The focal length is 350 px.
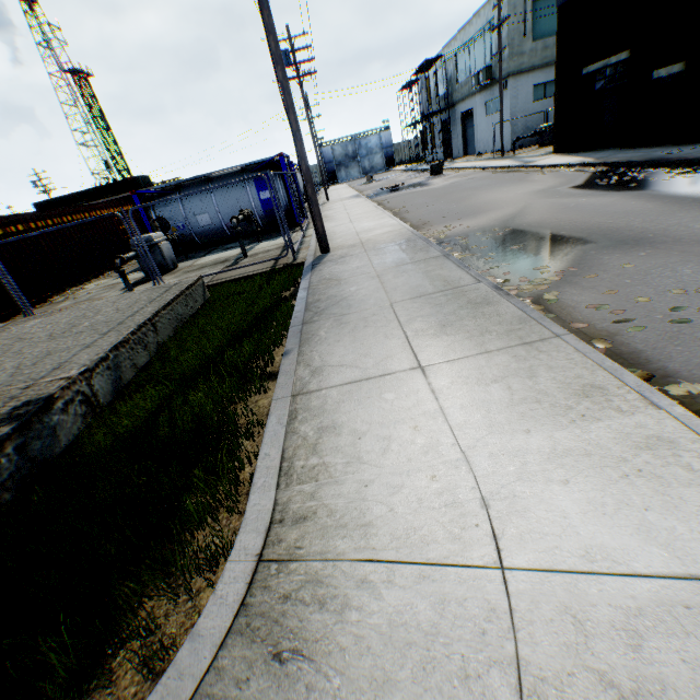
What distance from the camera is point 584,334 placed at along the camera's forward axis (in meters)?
3.67

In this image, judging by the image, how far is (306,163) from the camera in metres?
8.34

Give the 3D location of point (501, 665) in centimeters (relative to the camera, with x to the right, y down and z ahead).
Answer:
(61, 127, 141)

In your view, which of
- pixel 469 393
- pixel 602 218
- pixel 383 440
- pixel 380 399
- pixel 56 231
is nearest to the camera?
pixel 383 440

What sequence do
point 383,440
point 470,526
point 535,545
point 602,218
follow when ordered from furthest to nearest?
point 602,218, point 383,440, point 470,526, point 535,545

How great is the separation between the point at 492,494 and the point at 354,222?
12393mm

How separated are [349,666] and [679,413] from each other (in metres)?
2.47

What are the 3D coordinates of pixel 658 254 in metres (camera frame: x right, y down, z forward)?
(4.42, -1.37, 5.00)

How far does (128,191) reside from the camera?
25688mm

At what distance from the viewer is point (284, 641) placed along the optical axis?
165 cm

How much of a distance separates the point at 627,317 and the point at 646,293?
690 mm

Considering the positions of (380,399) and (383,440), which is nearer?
(383,440)

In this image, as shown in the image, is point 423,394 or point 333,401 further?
point 333,401

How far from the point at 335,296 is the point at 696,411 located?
4598 millimetres

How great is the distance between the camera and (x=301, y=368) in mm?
3992

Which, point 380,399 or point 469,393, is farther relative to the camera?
point 380,399

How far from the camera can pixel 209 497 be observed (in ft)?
8.50

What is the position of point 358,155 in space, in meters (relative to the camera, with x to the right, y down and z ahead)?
(1.35, -31.84, 57.41)

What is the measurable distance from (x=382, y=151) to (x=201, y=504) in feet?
212

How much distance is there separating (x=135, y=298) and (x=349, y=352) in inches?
218

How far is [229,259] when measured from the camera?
12062mm

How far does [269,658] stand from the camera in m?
1.60

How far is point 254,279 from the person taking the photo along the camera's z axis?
343 inches
